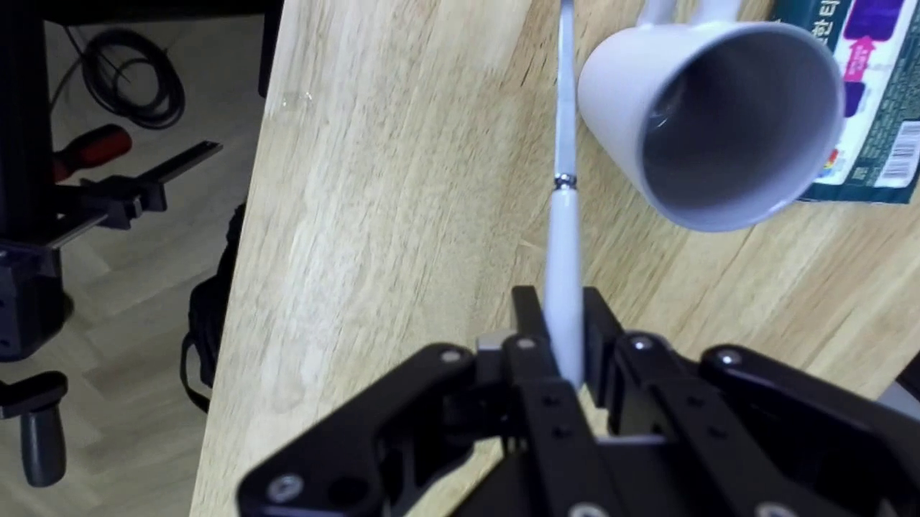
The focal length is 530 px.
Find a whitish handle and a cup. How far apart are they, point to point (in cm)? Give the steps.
Whitish handle: at (563, 304), depth ≈ 15.5 cm
Cup: at (710, 94), depth ≈ 28.3 cm
Difference in the image plane ≈ 14.5 cm
Depth difference = 28.3 − 15.5 = 12.8 cm
Straight-line distance = √(difference in the image plane² + depth difference²) = √(14.5² + 12.8²) = 19.3 cm
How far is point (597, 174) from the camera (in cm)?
35.5
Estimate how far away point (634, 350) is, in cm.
12.5
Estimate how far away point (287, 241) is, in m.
0.38
